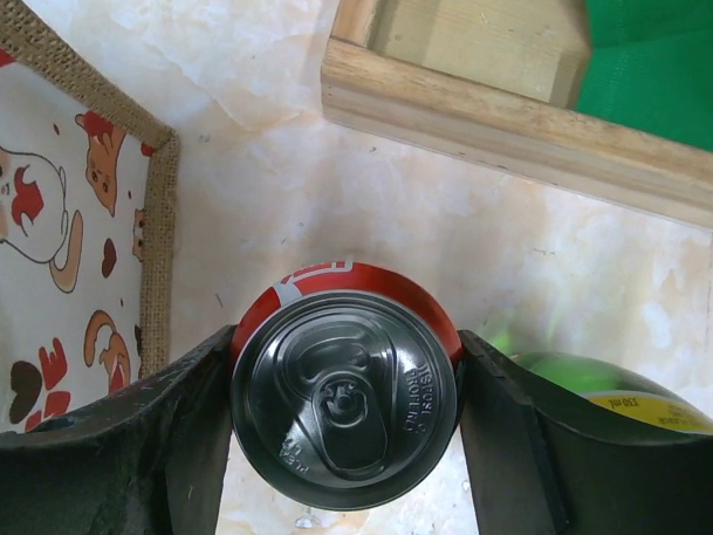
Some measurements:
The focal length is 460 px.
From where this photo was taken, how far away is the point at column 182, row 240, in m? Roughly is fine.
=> 0.23 m
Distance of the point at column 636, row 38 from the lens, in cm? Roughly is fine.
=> 22 cm
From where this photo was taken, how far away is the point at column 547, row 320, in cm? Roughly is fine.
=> 24 cm
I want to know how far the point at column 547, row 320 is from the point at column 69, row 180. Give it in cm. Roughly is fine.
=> 22 cm
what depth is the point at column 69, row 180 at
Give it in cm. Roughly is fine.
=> 15 cm
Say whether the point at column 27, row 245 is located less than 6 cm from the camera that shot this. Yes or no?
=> no
